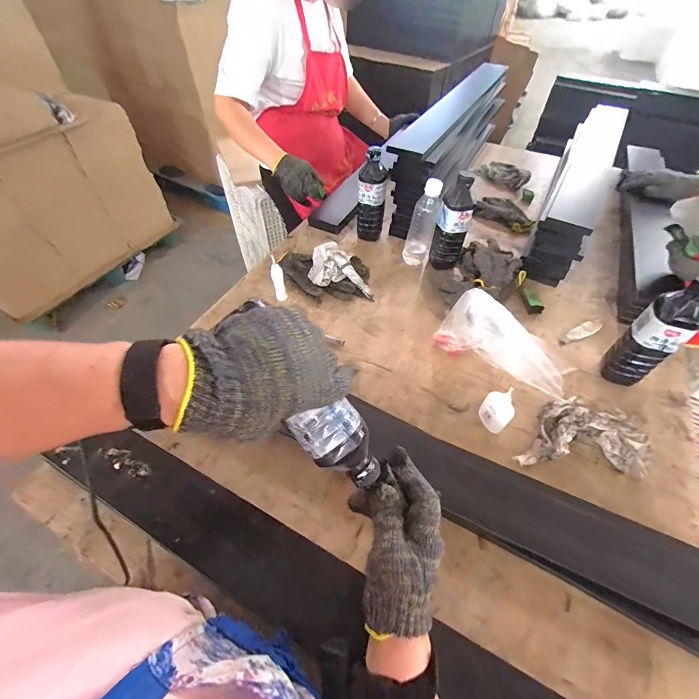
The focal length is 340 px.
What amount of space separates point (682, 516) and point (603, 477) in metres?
0.099

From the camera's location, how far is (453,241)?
2.368 ft

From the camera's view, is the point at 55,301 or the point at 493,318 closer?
the point at 493,318

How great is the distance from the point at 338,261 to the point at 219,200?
1616 mm

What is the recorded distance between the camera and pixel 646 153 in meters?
1.023

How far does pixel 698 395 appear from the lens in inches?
35.06

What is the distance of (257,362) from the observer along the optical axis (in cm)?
23.9

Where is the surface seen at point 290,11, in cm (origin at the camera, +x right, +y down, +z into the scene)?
(-14.1, -81.2, 80.8)

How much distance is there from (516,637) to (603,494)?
0.230m

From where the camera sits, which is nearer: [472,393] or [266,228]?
[472,393]

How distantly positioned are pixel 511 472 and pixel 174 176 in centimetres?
210.4

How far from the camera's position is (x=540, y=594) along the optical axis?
40.4 cm

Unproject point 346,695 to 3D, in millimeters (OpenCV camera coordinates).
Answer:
(-3, 291, 283)

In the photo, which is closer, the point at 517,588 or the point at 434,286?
the point at 517,588

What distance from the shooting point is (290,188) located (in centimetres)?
84.8

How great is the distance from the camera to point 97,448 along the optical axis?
1.492 feet

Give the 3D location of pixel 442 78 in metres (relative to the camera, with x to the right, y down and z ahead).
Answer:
(0.537, -1.569, 1.950)

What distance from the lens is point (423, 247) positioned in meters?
0.780

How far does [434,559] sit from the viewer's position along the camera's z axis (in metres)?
0.300

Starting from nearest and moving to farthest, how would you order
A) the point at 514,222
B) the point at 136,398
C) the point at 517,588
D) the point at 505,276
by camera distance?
the point at 136,398 → the point at 517,588 → the point at 505,276 → the point at 514,222

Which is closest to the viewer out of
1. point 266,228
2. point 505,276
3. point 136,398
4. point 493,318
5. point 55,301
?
point 136,398

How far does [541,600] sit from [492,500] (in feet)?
0.388

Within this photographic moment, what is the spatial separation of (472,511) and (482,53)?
2.683 meters
